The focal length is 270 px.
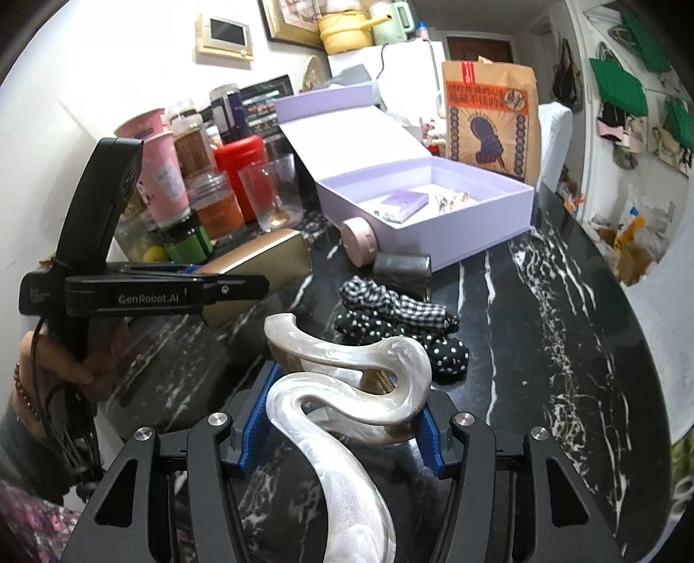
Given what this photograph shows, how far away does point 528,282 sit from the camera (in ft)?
0.705

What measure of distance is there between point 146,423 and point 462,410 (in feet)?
0.818

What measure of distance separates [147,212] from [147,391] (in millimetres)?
307

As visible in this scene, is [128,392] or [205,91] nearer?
[128,392]

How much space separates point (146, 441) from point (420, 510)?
131mm

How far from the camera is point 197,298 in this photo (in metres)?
0.126

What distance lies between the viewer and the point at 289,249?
0.203 m

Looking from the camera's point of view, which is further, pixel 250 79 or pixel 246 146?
pixel 250 79

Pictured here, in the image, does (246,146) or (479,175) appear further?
(246,146)

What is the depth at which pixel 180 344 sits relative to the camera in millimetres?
239

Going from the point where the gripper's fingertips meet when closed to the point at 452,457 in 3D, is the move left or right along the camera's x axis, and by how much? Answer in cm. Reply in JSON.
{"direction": "right", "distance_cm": 3.2}

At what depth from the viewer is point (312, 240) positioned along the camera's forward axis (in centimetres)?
35.3

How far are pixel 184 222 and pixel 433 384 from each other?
0.377m

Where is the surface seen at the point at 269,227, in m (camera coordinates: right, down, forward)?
(-0.110, -0.104, 0.387)

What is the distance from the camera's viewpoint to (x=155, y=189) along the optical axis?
0.932ft

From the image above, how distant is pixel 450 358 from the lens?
15.5 cm

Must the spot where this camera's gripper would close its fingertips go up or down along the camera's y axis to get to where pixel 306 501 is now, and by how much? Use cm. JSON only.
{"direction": "down", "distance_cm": 8.0}

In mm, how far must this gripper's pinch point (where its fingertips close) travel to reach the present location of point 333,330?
91

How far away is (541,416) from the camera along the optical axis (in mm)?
122

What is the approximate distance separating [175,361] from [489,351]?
0.910 ft

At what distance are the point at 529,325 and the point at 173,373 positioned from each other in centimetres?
31.8

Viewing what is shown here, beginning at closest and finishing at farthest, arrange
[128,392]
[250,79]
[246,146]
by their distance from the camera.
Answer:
[128,392] < [246,146] < [250,79]

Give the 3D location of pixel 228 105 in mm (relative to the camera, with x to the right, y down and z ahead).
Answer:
(-195, -330, 344)

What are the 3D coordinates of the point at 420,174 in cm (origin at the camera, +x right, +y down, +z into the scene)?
(14.2, -21.7, 42.9)

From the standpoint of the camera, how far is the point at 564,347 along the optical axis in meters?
0.152

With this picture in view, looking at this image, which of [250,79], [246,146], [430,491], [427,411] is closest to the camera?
[427,411]

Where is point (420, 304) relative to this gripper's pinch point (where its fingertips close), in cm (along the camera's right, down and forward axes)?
(5.5, -3.0, 5.4)
